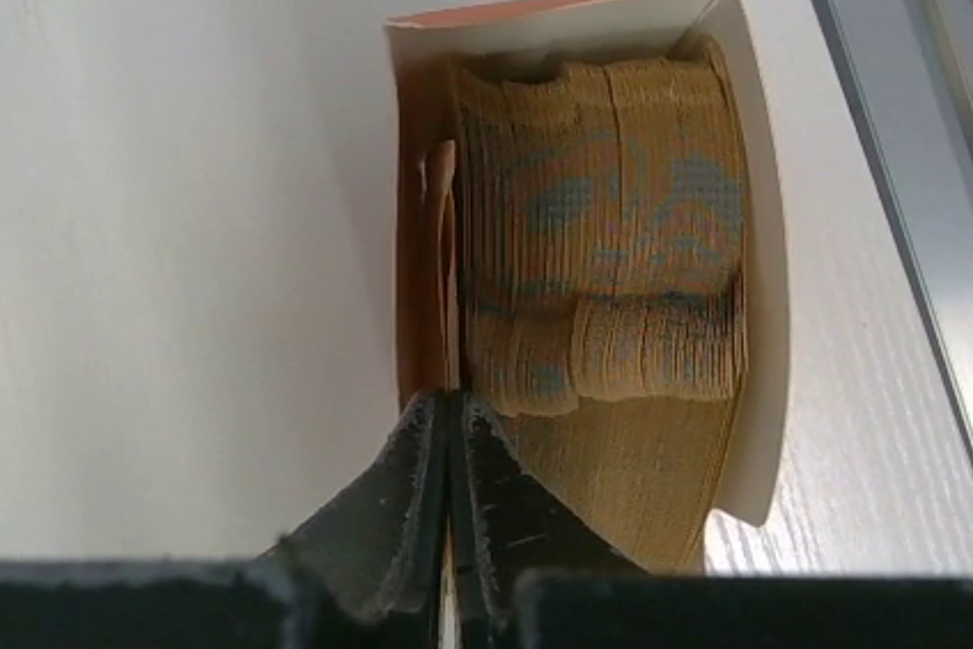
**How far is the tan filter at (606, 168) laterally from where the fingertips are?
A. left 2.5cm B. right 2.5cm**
B

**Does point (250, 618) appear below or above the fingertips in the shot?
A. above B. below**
B

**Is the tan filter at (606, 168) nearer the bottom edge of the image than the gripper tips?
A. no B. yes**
A

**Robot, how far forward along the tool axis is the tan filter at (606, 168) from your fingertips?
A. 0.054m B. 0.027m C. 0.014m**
B

